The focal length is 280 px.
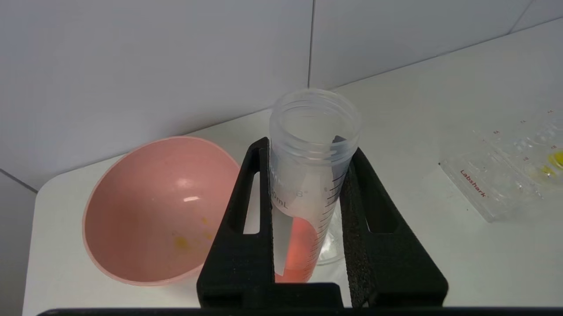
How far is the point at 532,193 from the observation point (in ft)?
1.078

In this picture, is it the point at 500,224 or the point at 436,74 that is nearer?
the point at 500,224

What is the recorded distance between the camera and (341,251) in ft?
1.013

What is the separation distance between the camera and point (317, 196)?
10.9cm

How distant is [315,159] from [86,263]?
338 mm

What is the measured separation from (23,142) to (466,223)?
0.511 metres

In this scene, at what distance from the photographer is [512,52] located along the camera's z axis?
47.7 cm

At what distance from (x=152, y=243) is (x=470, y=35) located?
1.872 feet

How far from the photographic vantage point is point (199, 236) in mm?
317

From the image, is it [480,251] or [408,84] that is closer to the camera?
[480,251]

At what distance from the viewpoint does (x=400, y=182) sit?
354 millimetres

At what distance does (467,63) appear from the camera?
0.466 m

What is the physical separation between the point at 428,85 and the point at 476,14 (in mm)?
129

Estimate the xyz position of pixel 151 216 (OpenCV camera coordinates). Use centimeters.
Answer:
(-14.4, 6.9, 32.1)

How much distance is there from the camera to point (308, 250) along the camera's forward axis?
133mm

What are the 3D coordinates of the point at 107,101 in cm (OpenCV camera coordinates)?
(-19.3, -6.2, 31.7)

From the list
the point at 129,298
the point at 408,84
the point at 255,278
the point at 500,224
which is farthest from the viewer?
the point at 408,84

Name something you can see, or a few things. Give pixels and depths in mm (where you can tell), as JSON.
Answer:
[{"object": "tube", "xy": [308, 188], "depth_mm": 106}, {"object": "bowl", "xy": [145, 210], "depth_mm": 319}, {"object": "beaker", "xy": [333, 245]}]
